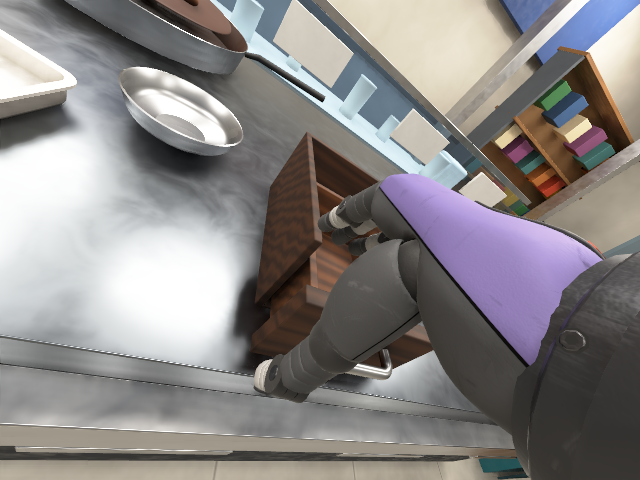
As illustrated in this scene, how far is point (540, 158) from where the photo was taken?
2819mm

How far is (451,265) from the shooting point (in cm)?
6.4

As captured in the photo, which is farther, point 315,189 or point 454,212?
point 315,189

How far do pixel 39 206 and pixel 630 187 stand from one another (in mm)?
5736

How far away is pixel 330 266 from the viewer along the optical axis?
429 millimetres

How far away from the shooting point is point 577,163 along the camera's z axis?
3.073 meters

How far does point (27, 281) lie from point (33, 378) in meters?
0.079

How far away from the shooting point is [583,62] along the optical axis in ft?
7.273

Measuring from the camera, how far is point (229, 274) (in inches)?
12.64

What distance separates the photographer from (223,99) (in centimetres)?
62.1

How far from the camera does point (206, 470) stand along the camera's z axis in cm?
83.5

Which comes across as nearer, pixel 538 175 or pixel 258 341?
pixel 258 341

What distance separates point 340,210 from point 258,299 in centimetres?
18.9

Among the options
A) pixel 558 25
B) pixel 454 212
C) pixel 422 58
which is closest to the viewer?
pixel 454 212

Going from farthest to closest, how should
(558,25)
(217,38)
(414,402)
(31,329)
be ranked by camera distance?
(558,25), (217,38), (414,402), (31,329)

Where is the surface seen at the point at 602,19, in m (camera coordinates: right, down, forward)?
(2.630, -2.053, 2.418)

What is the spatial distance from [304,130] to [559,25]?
2.321 metres

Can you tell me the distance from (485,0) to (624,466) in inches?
138.92

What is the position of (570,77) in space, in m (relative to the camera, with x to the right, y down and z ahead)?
(2.355, -1.528, 2.442)

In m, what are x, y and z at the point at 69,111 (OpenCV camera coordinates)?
(-0.319, -0.164, 0.331)

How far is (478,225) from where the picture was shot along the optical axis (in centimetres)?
6.6

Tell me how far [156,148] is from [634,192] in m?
5.581

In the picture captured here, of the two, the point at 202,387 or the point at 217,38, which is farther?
the point at 217,38
